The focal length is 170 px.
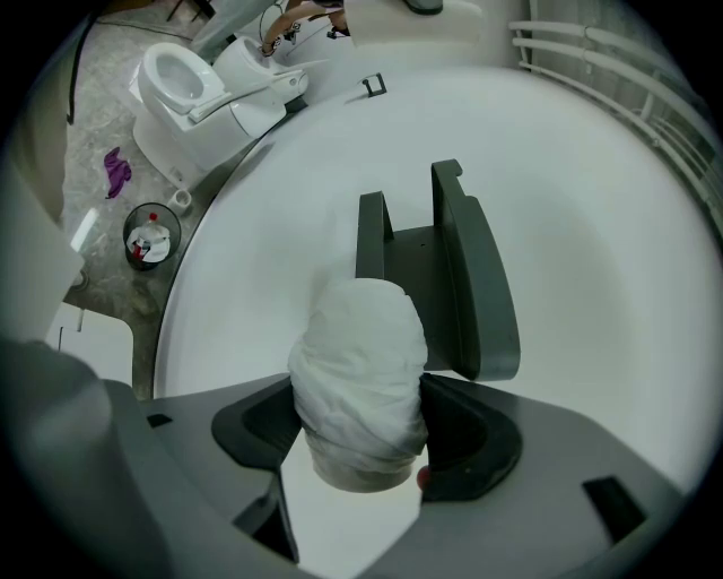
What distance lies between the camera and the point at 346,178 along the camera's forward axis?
12.61 inches

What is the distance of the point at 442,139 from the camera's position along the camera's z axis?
0.858 feet

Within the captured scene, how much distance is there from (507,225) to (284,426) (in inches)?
10.77

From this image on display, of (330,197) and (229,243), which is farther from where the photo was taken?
(229,243)

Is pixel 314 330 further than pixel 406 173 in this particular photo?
No

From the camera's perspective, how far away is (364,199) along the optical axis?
0.519 ft

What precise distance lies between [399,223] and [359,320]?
0.200 metres

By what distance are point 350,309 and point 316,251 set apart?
8.54 inches

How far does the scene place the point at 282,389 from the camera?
0.214 ft

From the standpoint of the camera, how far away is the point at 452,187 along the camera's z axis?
0.108 m

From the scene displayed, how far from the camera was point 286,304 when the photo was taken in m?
0.256

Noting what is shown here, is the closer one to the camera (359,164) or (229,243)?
(359,164)

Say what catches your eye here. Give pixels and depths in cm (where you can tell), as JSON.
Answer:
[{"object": "roll", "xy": [363, 363], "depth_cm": 7.0}, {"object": "small bin", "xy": [148, 235]}]

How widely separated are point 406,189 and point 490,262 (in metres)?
0.223

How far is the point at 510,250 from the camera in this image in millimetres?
154

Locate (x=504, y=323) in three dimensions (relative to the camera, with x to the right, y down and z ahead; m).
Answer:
(0.071, 0.017, 0.070)

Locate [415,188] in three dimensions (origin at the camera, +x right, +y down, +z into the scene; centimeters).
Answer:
(8.7, -16.2, 24.3)

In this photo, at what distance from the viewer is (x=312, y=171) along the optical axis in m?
0.389
